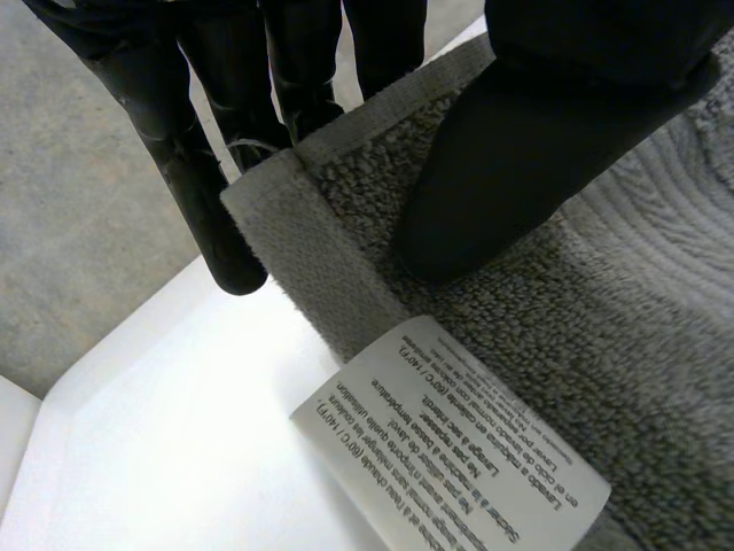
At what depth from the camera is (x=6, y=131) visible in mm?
485

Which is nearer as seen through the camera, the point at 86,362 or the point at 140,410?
the point at 140,410

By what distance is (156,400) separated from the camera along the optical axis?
40.1cm

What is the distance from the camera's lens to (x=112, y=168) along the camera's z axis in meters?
0.539

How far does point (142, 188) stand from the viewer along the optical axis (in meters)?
0.560

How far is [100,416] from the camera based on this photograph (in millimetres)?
434

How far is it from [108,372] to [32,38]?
366mm

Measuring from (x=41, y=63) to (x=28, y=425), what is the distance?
40.1cm

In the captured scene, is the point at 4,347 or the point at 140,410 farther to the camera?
the point at 4,347

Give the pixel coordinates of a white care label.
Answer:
[453, 442]

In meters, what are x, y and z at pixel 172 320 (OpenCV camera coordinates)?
(-0.220, 0.047, 0.506)

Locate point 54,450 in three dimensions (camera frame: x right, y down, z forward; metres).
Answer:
(-0.307, 0.168, 0.437)

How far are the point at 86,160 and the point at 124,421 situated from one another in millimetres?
316

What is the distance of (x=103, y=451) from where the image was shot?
385mm

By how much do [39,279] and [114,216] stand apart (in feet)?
0.374

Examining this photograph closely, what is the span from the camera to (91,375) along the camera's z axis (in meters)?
0.518

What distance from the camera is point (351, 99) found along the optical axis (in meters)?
0.649

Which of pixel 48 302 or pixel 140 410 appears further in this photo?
pixel 48 302
